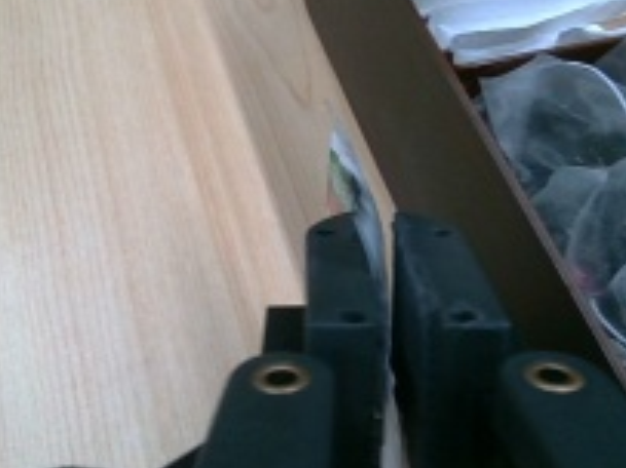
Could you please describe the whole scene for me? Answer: A black two-fingered gripper is reaching over a light wood-grain surface, with a thin, flat item between its fingers. To the right is a dark brown box with items in translucent wrapping inside, and some white material near the top.
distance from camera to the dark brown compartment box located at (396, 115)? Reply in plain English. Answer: Its depth is about 18.4 cm.
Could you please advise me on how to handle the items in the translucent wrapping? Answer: Lift them gently with a light grip so the thin wrapping doesn't tear.
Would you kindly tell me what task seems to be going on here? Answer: The gripper seems to be holding or picking up a thin, flat item beside the box.
